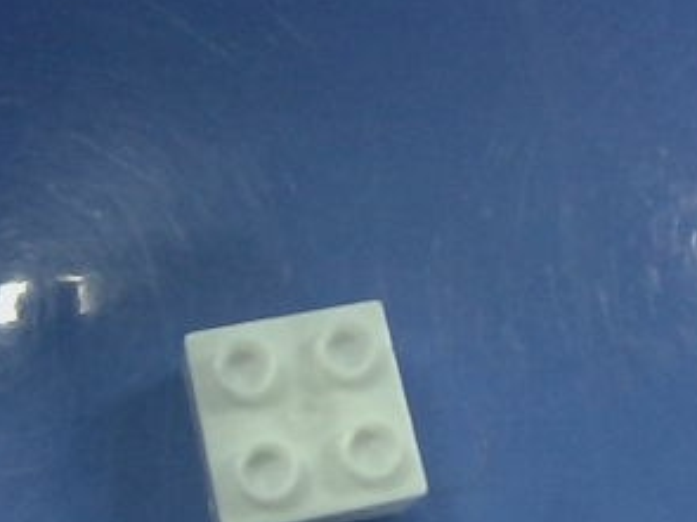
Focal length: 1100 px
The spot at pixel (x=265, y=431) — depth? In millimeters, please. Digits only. 165
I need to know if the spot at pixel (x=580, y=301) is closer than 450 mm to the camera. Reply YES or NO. YES
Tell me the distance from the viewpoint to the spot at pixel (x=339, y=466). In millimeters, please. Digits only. 164
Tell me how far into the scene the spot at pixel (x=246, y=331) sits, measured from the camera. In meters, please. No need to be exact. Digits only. 0.17
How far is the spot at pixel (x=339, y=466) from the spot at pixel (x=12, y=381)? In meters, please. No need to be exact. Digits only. 0.06
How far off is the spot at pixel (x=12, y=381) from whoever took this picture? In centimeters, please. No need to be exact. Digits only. 18
